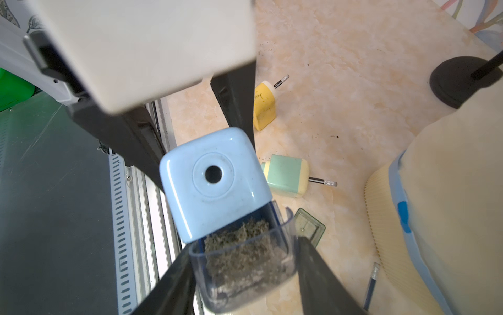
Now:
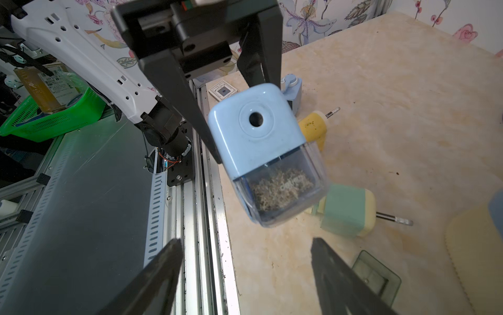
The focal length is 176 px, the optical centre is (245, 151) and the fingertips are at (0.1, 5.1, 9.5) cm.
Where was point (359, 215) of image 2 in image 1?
[294, 183]
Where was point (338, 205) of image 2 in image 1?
[278, 175]
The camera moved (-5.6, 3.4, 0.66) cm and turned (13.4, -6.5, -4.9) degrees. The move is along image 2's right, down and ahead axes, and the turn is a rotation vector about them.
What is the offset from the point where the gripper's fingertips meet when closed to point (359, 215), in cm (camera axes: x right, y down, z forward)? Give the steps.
In image 1: (294, 183)
Lens distortion: small
With the camera's turn undone = (294, 183) rotated by (-13.4, 6.5, 4.9) degrees = (316, 236)
Shift in x = 316 - 359 = -43 px
Pixels from centre = 316 - 245 = 71 px
Depth = (focal length * move right - pixels from centre * move ahead) / shift = (176 * (-5.6) - 71 * 0.66) / (-43) = (-985.6 - 46.86) / (-43) = -1032.46 / (-43) = 24.0 cm
Right of the camera ≈ 15.6 cm
Down from the camera ≈ 8.2 cm
From the fingertips = (right, down, depth) - fingertips = (15.6, 8.2, 24.0) - (0.1, 5.1, 9.5) = (15.5, 3.1, 14.5) cm
Is that point where the fingertips would close? no
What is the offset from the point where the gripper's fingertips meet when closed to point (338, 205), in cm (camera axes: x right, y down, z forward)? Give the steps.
In image 1: (278, 175)
Lens distortion: small
With the camera's turn undone = (278, 175) rotated by (-13.4, 6.5, 4.9) degrees = (298, 225)
Shift in x = 298 - 338 = -40 px
Pixels from centre = 298 - 245 = 53 px
Depth = (focal length * move right - pixels from centre * move ahead) / shift = (176 * (-5.6) - 53 * 0.66) / (-40) = (-985.6 - 34.98) / (-40) = -1020.58 / (-40) = 25.5 cm
Right of the camera ≈ 13.6 cm
Down from the camera ≈ 7.3 cm
From the fingertips = (right, down, depth) - fingertips = (13.6, 7.3, 25.5) - (0.1, 5.1, 9.5) = (13.5, 2.2, 16.0) cm
Is that point where the fingertips would close? no
